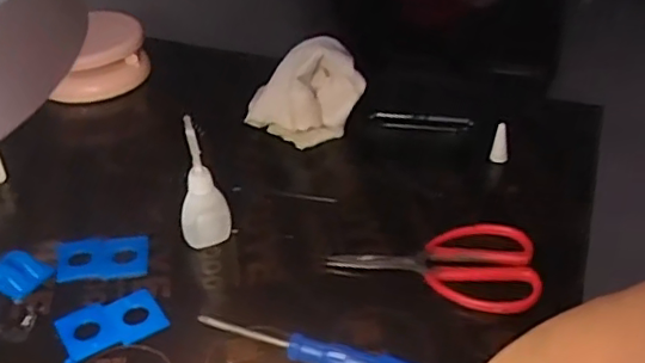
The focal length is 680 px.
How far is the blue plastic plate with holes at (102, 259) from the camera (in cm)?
51.3
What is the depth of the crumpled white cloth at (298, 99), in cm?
62.2
